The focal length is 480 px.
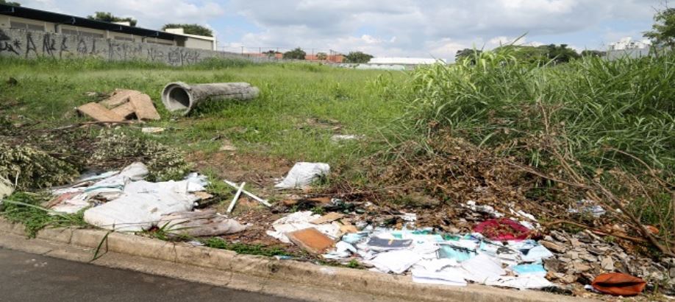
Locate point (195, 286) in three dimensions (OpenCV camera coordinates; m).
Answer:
(-1.01, 0.96, 3.40)

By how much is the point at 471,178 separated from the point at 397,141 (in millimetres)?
1475

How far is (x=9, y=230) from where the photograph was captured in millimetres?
4387

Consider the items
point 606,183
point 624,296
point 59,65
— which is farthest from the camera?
point 59,65

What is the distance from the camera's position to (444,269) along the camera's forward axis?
3.41 m

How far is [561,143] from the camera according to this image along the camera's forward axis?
485 centimetres

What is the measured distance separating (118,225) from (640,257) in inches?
168

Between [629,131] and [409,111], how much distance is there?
258cm

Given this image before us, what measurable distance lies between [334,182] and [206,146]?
2.88 metres

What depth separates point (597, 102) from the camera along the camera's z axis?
18.3 ft

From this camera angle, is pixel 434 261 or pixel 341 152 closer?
pixel 434 261

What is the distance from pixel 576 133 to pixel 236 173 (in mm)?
4073

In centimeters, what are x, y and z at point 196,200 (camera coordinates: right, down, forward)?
(-146, 52, 495)

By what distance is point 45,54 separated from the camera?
59.5ft

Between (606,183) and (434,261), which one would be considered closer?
(434,261)

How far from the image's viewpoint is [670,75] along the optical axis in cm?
551

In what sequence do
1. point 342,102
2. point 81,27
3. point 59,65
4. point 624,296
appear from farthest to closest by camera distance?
point 81,27, point 59,65, point 342,102, point 624,296

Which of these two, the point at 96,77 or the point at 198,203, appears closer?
the point at 198,203

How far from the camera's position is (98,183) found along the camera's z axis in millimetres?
5414

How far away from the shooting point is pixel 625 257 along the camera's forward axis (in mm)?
3617

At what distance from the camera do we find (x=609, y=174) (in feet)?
15.3

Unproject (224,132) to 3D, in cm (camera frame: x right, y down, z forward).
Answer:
(-203, -32, 857)

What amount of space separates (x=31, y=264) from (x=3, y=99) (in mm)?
8845
